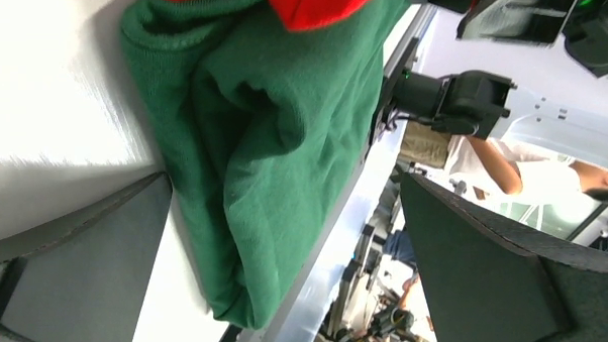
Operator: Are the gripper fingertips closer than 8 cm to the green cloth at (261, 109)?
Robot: yes
